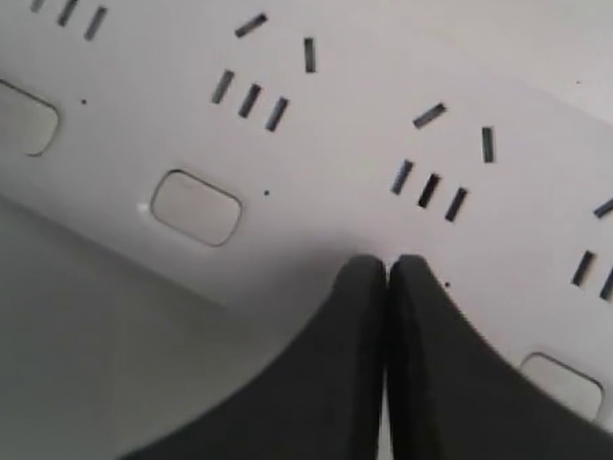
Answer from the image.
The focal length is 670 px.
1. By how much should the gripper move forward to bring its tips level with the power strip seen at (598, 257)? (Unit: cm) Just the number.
2.4
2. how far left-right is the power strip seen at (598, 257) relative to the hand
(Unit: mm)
45 right
